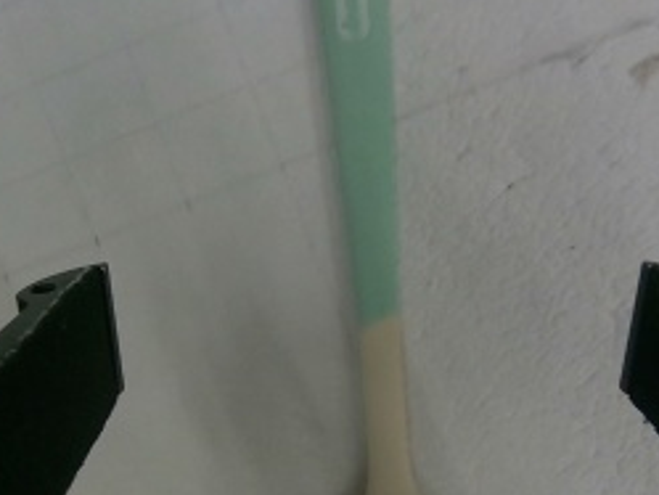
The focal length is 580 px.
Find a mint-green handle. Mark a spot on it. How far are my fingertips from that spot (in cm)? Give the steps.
Where the fingertips would meet: pixel (355, 299), depth ≈ 11.2 cm
Mint-green handle: pixel (353, 22), depth ≈ 13.2 cm
Forward = object depth - fingertip depth = 13.2 - 11.2 = 2.0 cm
Right of the fingertips ≈ 0.1 cm
Down from the fingertips ≈ -6.3 cm
Straight-line distance = √(forward² + right² + down²) = √(2.0² + 0.1² + (-6.3)²) = 6.6 cm
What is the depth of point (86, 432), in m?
0.088
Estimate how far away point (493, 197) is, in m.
0.133
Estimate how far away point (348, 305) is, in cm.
13.4
